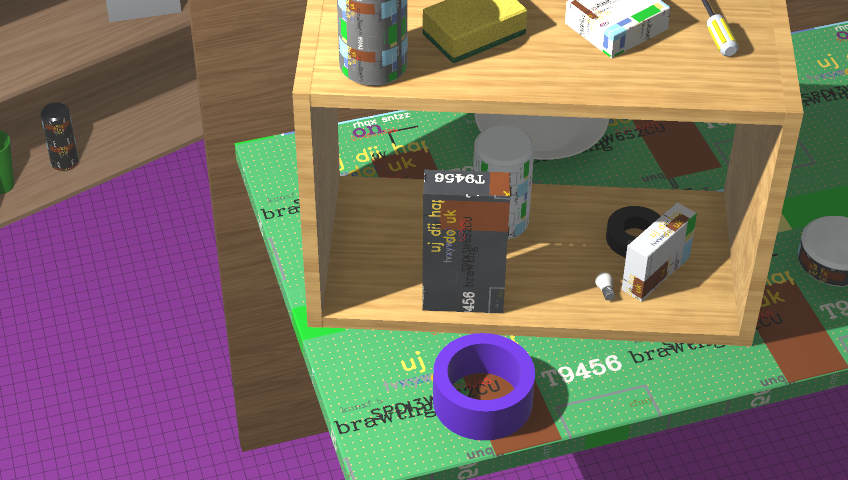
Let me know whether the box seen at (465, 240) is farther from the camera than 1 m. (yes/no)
Yes
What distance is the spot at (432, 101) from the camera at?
Approximately 1.60 m.
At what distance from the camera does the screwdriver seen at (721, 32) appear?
Roughly 1.64 m.
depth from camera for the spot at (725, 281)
It's roughly 1.87 m from the lens.
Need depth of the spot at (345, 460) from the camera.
Somewhere near 1.71 m.
